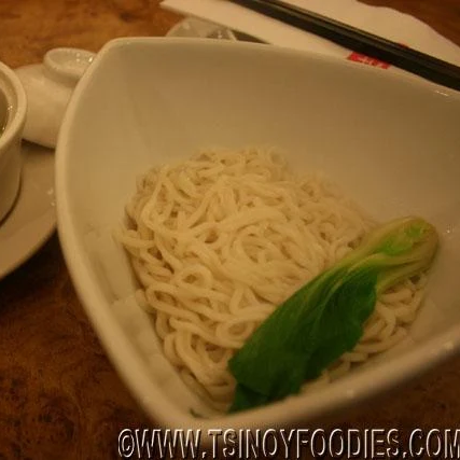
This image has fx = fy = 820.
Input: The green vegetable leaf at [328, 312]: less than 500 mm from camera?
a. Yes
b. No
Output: a
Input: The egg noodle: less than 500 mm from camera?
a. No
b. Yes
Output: b
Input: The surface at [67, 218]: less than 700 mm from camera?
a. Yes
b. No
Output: a
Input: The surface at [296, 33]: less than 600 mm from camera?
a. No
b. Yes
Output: b
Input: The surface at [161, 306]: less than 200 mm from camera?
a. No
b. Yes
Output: a
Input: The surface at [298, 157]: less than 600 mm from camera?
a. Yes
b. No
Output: a
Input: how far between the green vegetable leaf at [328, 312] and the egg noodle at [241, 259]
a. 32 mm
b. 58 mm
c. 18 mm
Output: b
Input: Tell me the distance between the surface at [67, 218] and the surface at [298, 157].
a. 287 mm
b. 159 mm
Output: b
